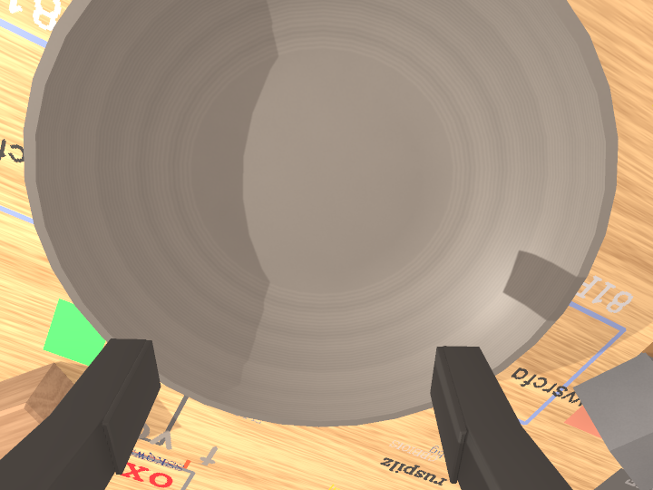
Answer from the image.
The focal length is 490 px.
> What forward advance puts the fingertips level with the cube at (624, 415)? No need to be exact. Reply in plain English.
Looking down the gripper's axis, the fingertips are behind the cube at (624, 415) by 0.06 metres.
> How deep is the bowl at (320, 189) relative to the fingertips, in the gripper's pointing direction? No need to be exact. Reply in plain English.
The axial distance from the jaws to the bowl at (320, 189) is 0.07 metres.
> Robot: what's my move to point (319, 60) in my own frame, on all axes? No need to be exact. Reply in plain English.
To land the fingertips on point (319, 60), translate the gripper 0.00 metres right, 0.05 metres up and 0.07 metres forward.
